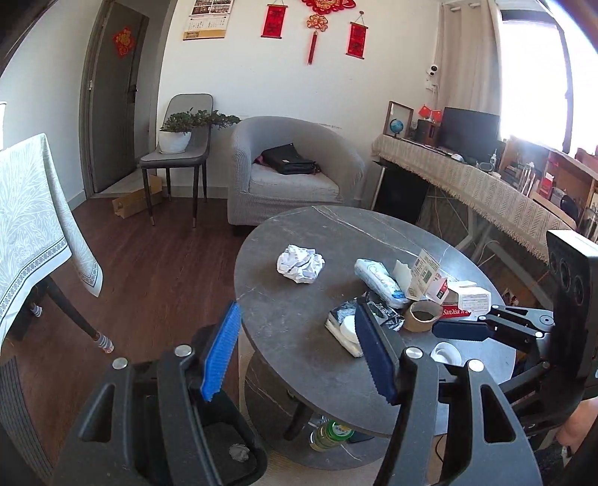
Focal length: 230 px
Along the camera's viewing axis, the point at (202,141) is 1.33 meters out.
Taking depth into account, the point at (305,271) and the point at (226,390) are 0.56 meters apart.
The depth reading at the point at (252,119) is 1.30 meters.
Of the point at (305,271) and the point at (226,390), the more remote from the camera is the point at (226,390).
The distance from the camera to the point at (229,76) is 1.23 meters.
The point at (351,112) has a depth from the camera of 1.50 meters.
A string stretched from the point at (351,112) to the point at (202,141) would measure 1.10 meters.
